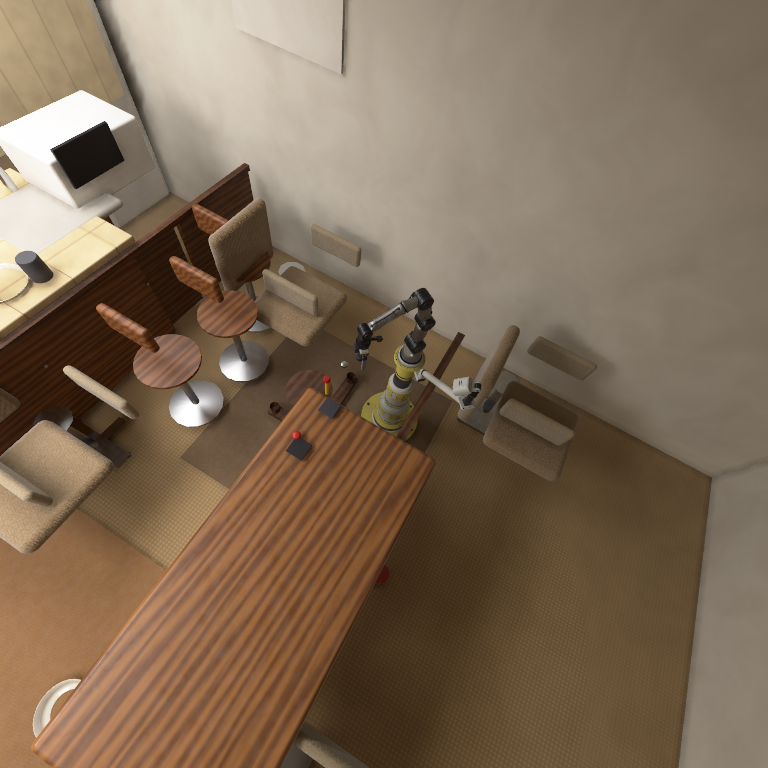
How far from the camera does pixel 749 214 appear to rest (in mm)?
1724

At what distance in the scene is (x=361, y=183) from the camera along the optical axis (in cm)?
261.6

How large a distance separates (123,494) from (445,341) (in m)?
2.564

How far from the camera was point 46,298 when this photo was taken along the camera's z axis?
6.489ft

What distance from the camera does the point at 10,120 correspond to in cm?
235.0

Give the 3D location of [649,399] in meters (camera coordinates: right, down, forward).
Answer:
(1.875, 0.109, 2.783)

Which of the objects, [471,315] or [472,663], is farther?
[471,315]

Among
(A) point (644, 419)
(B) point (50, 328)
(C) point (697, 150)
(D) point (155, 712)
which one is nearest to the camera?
(D) point (155, 712)

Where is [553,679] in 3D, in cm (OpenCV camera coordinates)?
(99.0, 172.5, 230.1)

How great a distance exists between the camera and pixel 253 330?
3090 mm

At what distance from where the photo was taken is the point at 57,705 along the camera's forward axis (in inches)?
77.73

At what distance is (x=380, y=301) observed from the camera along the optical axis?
11.334 feet

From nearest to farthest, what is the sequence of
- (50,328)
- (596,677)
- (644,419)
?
(50,328) < (596,677) < (644,419)

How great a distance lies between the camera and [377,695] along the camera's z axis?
216.4 cm

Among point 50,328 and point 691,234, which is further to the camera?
point 50,328

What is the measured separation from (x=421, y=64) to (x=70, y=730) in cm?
310.8

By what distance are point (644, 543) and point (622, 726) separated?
1.081m

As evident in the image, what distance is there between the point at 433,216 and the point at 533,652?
274.6cm

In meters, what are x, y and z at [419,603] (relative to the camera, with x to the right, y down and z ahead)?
(0.216, 1.337, 2.401)

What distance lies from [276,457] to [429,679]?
61.15 inches

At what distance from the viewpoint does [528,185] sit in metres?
2.095

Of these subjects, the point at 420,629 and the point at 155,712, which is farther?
the point at 420,629

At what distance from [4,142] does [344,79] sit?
1.838 m
